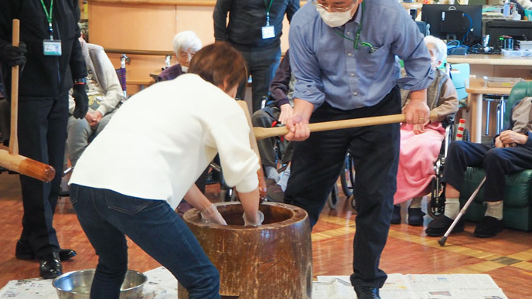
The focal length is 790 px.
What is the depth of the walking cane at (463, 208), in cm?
389.5
